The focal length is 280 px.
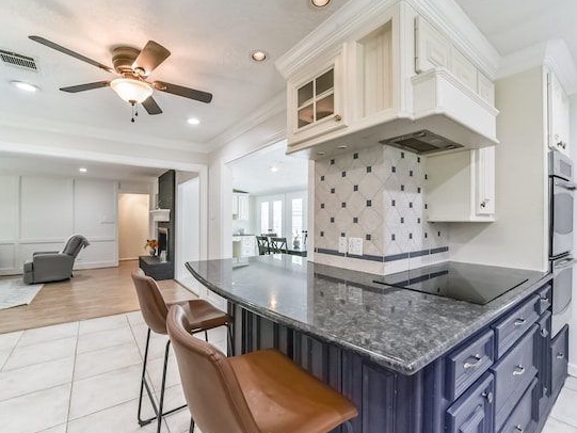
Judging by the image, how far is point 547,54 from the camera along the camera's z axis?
1728mm

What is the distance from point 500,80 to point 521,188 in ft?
2.50

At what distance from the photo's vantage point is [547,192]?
1.74m

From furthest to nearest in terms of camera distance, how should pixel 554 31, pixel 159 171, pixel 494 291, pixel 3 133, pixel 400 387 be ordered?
pixel 159 171, pixel 3 133, pixel 554 31, pixel 494 291, pixel 400 387

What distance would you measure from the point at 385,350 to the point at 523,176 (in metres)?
1.82

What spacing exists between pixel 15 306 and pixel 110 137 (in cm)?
273

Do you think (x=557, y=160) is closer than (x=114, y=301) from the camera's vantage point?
Yes

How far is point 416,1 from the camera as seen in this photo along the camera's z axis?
4.16 ft

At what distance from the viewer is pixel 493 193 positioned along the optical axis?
6.22 feet

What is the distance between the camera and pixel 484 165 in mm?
1818

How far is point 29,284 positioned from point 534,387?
23.2 ft

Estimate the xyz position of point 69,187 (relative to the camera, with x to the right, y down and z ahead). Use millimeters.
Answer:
(-5475, -732, 6787)

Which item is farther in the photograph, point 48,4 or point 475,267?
point 475,267

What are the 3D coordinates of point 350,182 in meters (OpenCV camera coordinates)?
(0.41, -0.22, 1.84)

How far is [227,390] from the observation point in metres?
0.63

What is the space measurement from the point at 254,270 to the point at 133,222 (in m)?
8.29

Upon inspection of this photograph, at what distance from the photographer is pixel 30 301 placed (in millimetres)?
4015

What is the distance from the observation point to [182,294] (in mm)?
4572

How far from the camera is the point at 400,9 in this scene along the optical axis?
4.03 ft

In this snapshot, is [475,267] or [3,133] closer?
[475,267]

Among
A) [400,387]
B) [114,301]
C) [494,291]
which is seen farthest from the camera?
[114,301]

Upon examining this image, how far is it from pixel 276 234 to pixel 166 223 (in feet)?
12.6

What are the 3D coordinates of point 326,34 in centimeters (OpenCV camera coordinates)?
(21, -100, 152)
